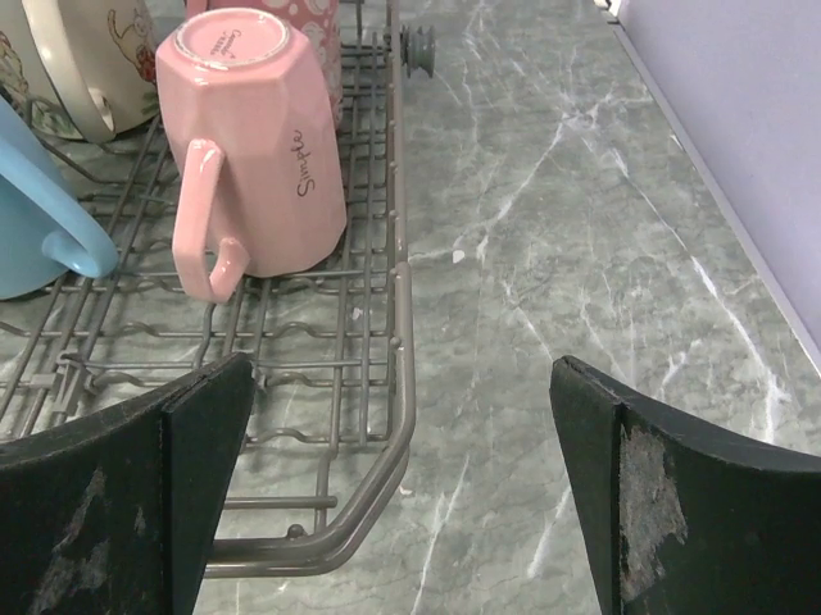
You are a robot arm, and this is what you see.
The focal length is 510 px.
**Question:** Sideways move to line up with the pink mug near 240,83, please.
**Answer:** 6.9 cm to the left or so.

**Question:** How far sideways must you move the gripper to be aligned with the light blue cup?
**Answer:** I'd say 18.6 cm to the left.

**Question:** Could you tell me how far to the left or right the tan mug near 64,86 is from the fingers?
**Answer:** Probably 18.7 cm to the left.

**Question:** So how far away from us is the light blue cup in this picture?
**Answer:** The light blue cup sits about 25.4 cm away.

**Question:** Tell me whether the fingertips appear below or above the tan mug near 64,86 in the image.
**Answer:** In the image, the fingertips are below the tan mug near 64,86.

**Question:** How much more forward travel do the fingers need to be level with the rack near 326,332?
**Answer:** 8.1 cm along the approach axis.

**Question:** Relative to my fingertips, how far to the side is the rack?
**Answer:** About 4.8 cm to the left, I think.

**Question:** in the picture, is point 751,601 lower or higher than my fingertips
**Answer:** Point 751,601 is lower in the picture.

